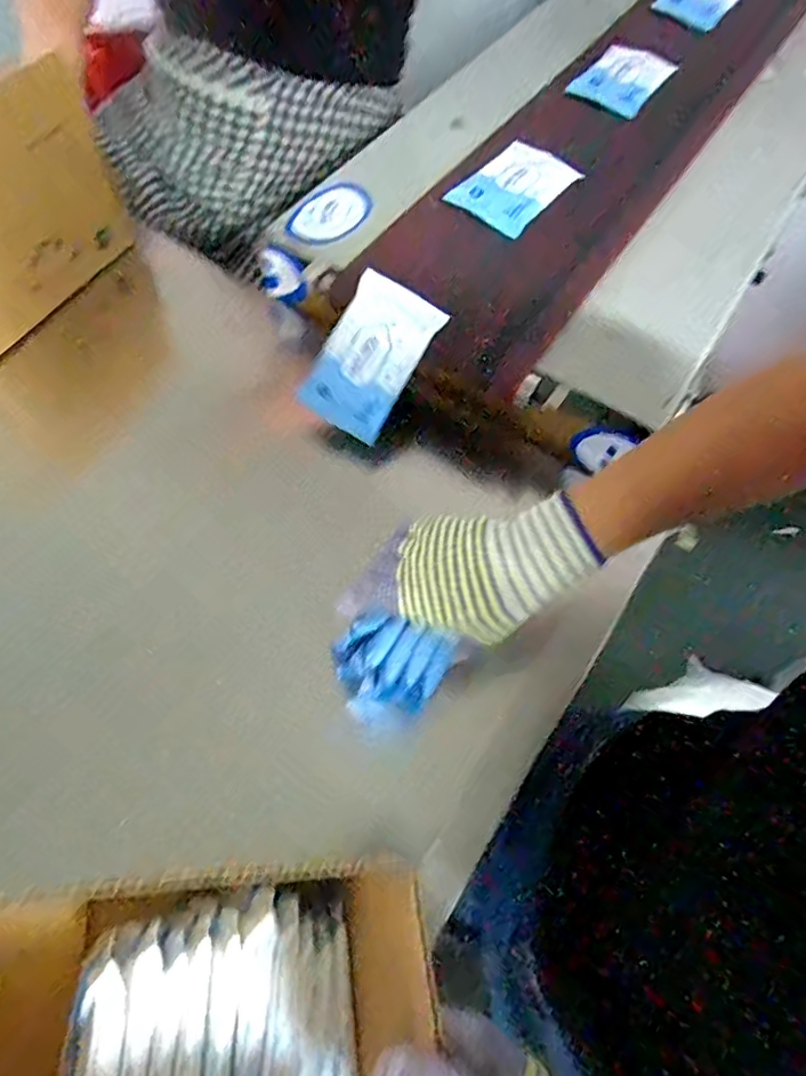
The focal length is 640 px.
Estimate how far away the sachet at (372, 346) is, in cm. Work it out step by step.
Edges: (409, 290), (329, 425)
Actual size ≈ 13.9 cm
Size in the image = √((409 − 329)² + (425 − 290)²) = 157 px
Depth = focal length × actual size / size in the image = 640 × 13.9 / 157 = 56.7 cm
